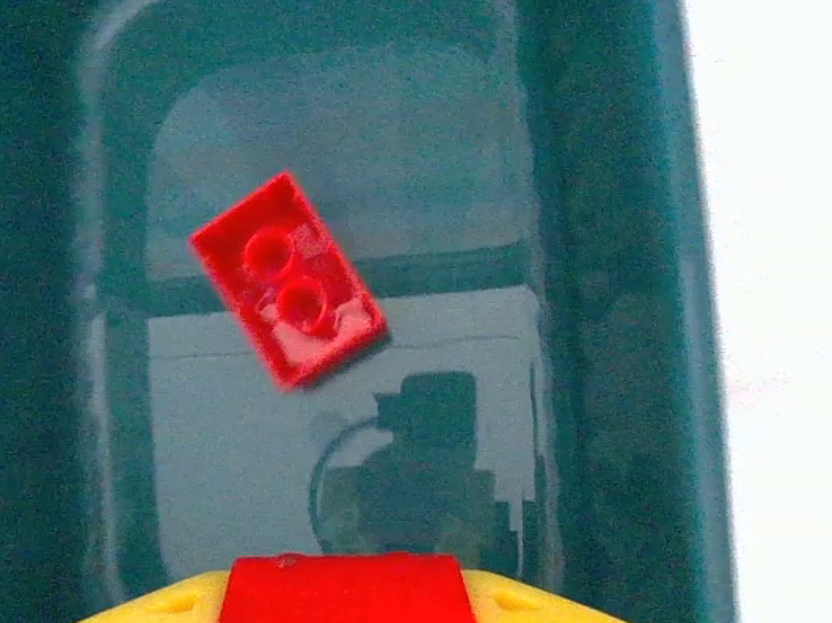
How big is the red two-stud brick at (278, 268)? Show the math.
Actual size ≈ 4.9 cm
Edges: (237, 204), (338, 360)
Size in the image = √((338 − 237)² + (360 − 204)²) = 186 px
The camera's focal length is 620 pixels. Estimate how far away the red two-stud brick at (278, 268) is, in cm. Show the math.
Distance from the camera = focal length × actual size ÷ size in the image = 620 × 4.9 ÷ 186 = 16.3 cm
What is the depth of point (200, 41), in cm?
18.6
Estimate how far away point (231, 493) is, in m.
0.177
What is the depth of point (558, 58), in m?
0.162
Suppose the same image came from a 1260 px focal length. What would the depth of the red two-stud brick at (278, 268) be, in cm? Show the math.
Distance from the camera = focal length × actual size ÷ size in the image = 1260 × 4.9 ÷ 186 = 33.2 cm
